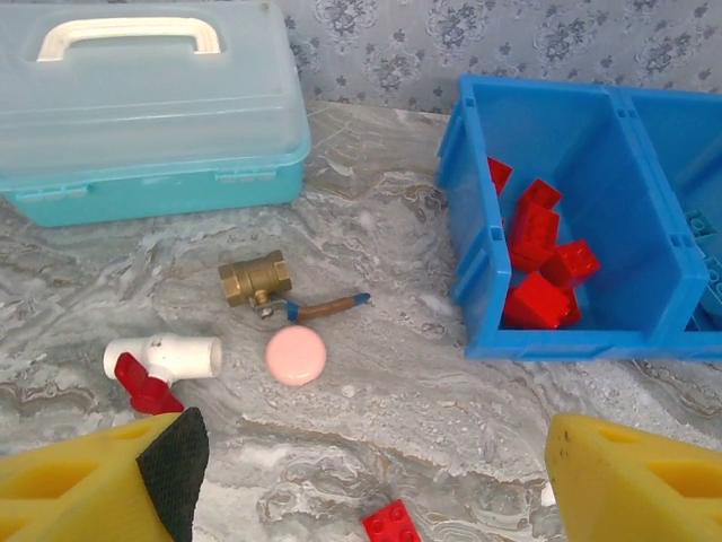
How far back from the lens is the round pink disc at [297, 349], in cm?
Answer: around 35.8 cm
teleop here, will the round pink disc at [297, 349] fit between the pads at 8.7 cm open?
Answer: yes
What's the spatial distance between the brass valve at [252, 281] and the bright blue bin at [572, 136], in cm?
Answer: around 34.7 cm
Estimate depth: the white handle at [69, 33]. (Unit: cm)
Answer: around 35.2 cm
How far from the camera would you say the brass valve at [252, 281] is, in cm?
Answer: around 36.8 cm
